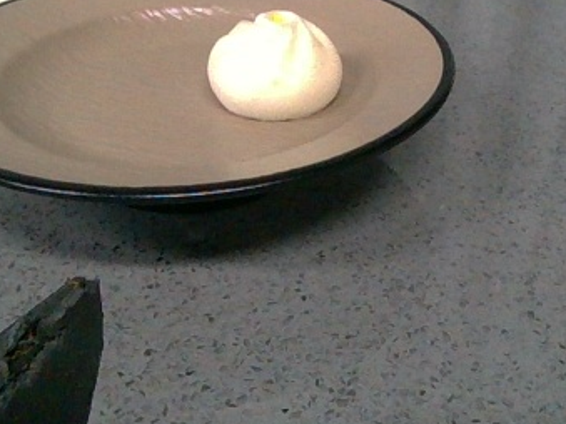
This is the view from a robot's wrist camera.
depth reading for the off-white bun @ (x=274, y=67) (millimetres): 268
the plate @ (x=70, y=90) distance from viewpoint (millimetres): 299
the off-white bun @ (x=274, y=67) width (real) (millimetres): 57
